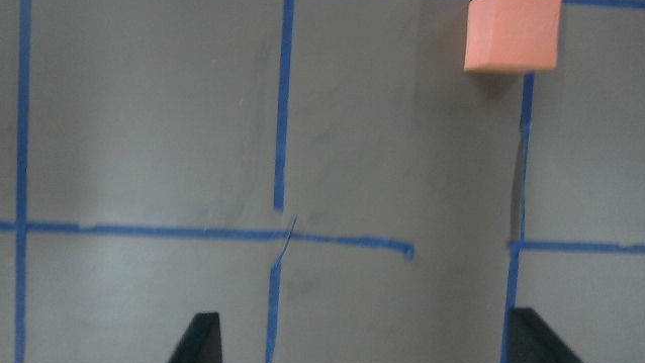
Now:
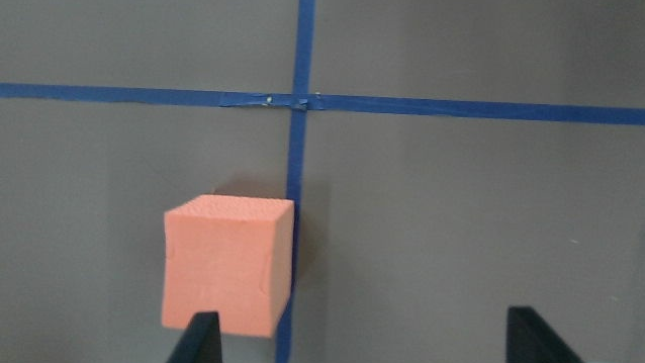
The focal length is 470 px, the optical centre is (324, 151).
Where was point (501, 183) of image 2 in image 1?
[161, 26]
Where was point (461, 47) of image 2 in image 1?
out of view
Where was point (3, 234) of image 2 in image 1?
out of view
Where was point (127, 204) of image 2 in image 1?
out of view
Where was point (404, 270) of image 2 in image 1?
[101, 86]
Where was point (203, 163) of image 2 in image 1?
out of view
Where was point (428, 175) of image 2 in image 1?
[113, 21]
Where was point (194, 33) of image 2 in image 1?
out of view
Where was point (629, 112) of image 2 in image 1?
out of view
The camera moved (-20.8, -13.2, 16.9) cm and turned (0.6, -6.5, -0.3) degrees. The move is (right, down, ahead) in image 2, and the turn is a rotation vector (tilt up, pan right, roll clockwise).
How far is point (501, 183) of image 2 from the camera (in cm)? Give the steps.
In image 1: (161, 26)
Lens distortion: small
Corrected for the turn = (161, 26) rotated by (-0.6, 6.5, 0.3) degrees = (220, 34)
Disparity in x = 220 − 501 = -281 px
Pixels from centre = 220 − 324 = -104 px
Depth = (focal length × move right − pixels from centre × move ahead) / disparity = (470 × (-20.8) − (-104) × 16.9) / (-281) = (-9776 − (-1757.6)) / (-281) = -8018.4 / (-281) = 28.5 cm
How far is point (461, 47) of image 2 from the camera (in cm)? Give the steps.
In image 1: out of view, so can't triangulate
Depth by eye ≈ 27.9 cm
